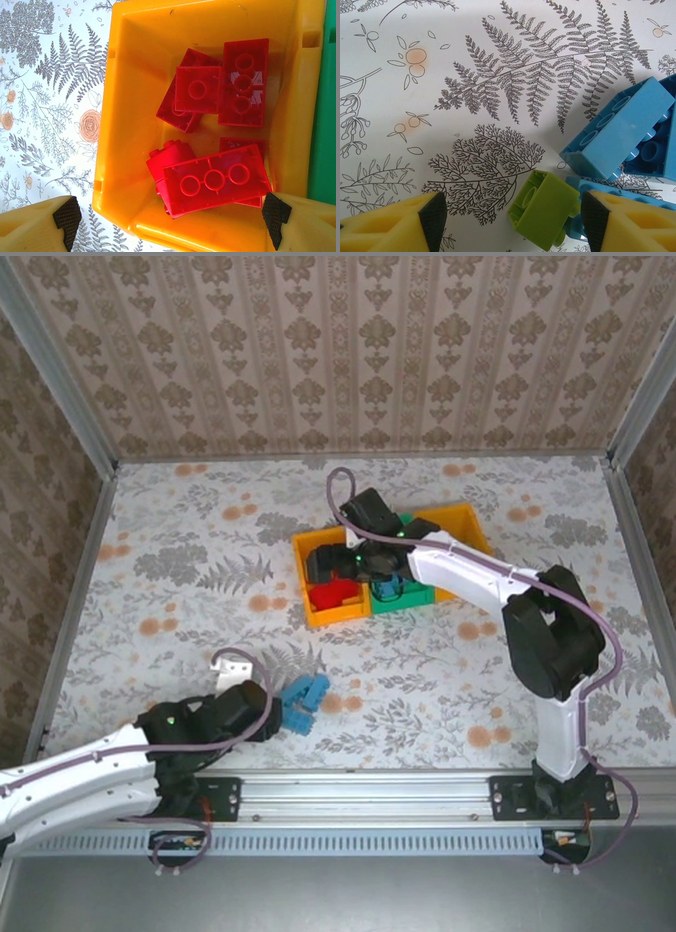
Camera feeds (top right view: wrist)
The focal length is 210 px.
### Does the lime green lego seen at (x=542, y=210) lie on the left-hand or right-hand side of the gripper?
Right.

